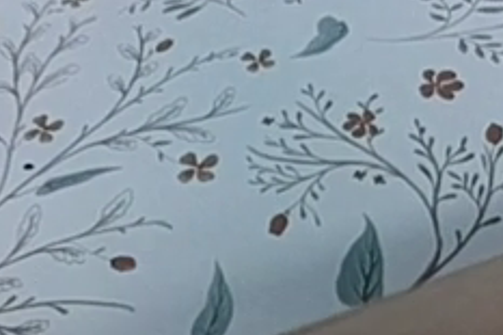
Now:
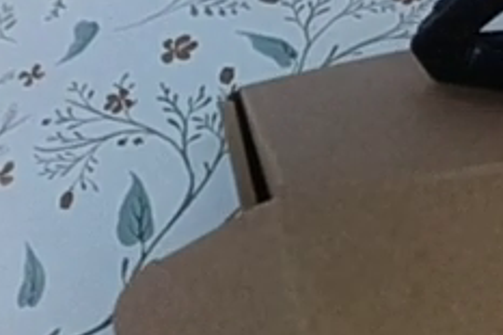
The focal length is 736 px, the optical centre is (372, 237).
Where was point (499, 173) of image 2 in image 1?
moved
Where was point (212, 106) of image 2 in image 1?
[473, 165]
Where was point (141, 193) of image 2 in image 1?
[374, 245]
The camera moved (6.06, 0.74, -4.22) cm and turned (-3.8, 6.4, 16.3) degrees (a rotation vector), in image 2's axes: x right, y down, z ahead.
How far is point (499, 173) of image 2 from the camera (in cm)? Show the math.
Same point in image 1: it moved, so can't triangulate
Estimated depth ~ 15.9 cm
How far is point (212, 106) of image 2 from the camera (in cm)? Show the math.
Same point in image 1: (473, 165)
Lens distortion: small
Corrected for the turn = (473, 165) rotated by (3.8, -6.4, -16.3) degrees = (361, 103)
Disparity in x = 361 - 212 = 149 px
Pixels from centre = 361 - 372 = -11 px
Depth = (focal length * move right - pixels from centre * move ahead) / disparity = (736 * 6.06 - (-11) * (-4.22)) / 149 = (4460.16 - 46.42) / 149 = 4413.74 / 149 = 29.6 cm
